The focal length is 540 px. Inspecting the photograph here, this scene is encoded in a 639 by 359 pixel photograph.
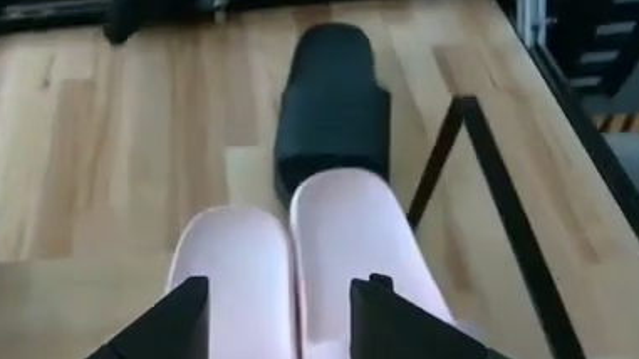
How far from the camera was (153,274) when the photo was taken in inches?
14.37

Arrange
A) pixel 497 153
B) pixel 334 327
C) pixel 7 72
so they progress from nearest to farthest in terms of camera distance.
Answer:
pixel 497 153
pixel 334 327
pixel 7 72

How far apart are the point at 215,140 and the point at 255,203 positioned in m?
0.084

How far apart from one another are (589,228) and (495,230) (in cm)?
7.5

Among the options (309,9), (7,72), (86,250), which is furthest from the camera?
(309,9)

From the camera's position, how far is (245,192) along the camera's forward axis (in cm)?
47.0

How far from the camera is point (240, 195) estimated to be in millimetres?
468

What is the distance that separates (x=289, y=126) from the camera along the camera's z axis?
462 mm

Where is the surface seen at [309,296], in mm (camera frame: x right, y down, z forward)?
(-7, 70, 324)

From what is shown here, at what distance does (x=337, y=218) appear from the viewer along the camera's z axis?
1.191 feet

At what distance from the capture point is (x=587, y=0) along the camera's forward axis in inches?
28.07

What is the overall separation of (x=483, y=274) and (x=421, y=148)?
0.434 feet

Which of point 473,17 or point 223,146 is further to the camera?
point 473,17

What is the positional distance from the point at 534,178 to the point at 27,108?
1.586 ft

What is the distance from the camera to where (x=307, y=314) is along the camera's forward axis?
1.026ft

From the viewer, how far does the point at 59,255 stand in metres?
0.416

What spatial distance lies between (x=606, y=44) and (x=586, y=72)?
4.5cm

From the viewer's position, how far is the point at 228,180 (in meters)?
0.476

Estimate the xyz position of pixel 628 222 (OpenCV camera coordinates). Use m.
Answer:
(0.247, 0.036, 0.478)

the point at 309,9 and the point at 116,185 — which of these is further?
the point at 309,9

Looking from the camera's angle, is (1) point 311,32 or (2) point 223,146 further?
(1) point 311,32

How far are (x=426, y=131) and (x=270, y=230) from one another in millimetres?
233

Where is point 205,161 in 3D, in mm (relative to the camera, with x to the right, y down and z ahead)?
(-105, -16, 489)
